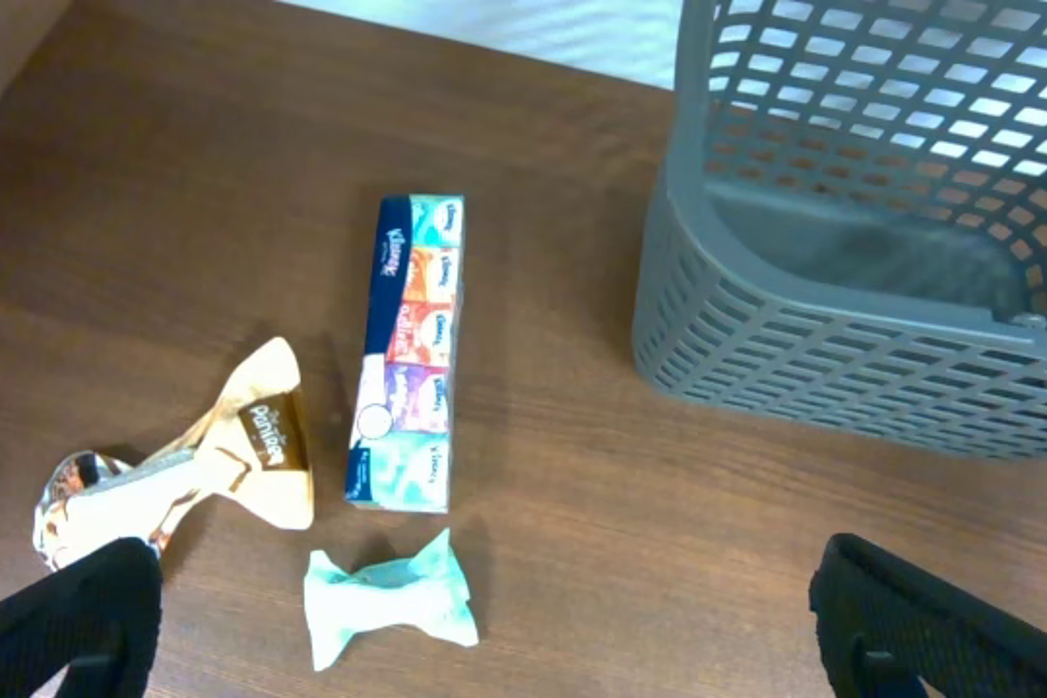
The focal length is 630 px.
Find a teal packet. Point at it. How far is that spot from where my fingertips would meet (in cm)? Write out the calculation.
Where the fingertips would meet: at (507, 572), depth ≈ 9.5 cm
Teal packet: at (402, 592), depth ≈ 43.3 cm
Ahead = object depth - fingertip depth = 43.3 - 9.5 = 33.8 cm
Right of the fingertips ≈ -7.6 cm
Down from the fingertips ≈ 13.3 cm
Straight-line distance = √(ahead² + right² + down²) = √(33.8² + (-7.6)² + 13.3²) = 37.1 cm
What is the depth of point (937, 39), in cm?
46.2
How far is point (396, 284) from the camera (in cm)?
51.7
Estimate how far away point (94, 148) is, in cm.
61.2
